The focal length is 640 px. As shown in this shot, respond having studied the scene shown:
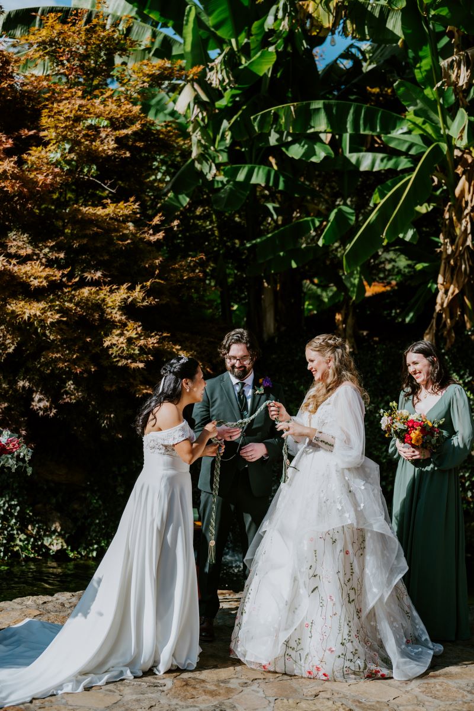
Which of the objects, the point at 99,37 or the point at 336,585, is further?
the point at 99,37

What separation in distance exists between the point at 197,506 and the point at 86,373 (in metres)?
3.23

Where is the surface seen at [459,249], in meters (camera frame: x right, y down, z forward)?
(2.73, -1.30, 7.81)

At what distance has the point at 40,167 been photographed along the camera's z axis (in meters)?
7.29

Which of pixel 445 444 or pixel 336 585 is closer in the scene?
pixel 336 585

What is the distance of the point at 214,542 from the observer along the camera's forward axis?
178 inches

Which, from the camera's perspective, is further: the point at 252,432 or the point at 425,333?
the point at 425,333

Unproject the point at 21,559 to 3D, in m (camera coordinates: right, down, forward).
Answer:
(-2.76, 2.60, 8.13)

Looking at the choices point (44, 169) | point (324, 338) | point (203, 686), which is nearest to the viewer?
point (203, 686)

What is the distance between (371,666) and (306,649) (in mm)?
407

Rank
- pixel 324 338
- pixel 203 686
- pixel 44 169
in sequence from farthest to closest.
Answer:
pixel 44 169, pixel 324 338, pixel 203 686

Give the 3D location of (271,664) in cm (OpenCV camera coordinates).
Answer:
(21, 187, 385)

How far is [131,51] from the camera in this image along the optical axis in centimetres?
880

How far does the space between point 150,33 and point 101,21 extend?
4.58 ft

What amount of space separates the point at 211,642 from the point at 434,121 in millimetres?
6453

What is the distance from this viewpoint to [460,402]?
469 centimetres

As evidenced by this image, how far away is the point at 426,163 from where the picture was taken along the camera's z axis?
7.37m

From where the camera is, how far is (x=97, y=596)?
12.6ft

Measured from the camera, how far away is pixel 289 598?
12.7 feet

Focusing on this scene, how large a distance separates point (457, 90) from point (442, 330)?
3189mm

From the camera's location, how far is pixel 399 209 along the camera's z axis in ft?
23.6

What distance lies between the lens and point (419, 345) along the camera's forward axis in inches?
189

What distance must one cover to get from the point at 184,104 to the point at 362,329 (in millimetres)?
5622
